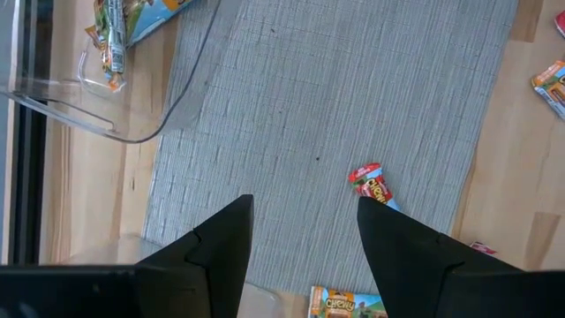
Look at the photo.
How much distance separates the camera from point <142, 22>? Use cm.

31.0cm

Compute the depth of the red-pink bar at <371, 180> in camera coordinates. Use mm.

329mm

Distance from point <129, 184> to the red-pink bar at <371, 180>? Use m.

0.286m

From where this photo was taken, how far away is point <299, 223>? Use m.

0.344m

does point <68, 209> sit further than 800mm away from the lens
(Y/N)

N

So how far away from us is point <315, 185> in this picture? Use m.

0.340m

